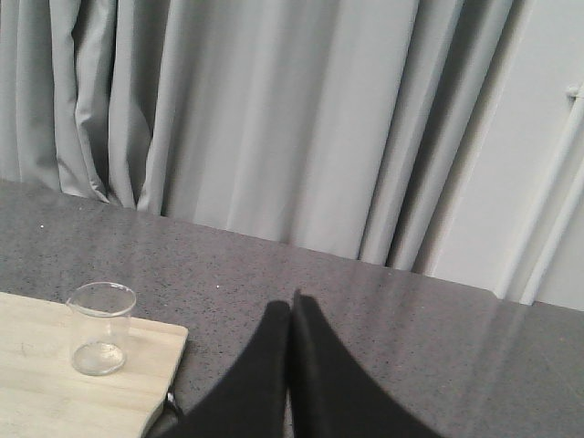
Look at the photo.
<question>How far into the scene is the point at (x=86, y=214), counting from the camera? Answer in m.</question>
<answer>Somewhere near 0.695 meters.</answer>
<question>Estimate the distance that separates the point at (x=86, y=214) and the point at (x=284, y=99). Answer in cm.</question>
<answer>Estimated: 35.5 centimeters.</answer>
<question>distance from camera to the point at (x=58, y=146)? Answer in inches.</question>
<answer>Roughly 28.9 inches.</answer>
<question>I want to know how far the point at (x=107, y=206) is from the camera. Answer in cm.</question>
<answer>Approximately 74.4 centimeters.</answer>
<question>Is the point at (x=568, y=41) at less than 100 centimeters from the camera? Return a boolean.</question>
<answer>true</answer>
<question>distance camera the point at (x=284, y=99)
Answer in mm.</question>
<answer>Its depth is about 700 millimeters.</answer>
